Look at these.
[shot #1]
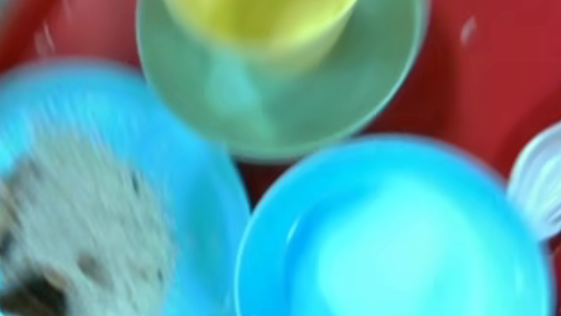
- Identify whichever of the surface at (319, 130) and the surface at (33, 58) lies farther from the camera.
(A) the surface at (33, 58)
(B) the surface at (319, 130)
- A
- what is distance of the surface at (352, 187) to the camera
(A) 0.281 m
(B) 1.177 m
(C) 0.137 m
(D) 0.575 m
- A
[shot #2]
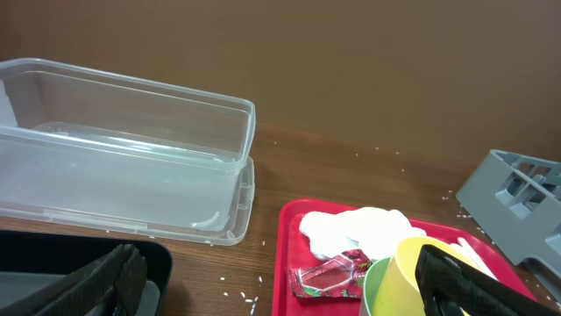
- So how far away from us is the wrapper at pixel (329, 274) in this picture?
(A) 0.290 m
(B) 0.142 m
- A
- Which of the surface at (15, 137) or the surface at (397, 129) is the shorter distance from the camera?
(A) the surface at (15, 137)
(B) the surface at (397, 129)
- A
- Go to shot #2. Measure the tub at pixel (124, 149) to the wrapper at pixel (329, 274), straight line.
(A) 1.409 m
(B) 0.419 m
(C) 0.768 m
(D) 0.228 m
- D
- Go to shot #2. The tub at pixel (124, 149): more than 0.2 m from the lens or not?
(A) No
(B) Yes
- B
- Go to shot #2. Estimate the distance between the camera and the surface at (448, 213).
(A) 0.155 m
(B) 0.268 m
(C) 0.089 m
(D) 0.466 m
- D
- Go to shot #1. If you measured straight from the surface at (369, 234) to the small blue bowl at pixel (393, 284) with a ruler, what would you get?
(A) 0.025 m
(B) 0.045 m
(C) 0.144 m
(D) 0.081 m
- A
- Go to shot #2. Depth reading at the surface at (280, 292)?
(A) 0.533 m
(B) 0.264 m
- B
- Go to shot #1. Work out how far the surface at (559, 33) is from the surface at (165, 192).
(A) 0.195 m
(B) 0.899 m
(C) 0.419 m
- A
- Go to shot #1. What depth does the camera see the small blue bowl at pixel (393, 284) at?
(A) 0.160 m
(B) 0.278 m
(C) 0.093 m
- B
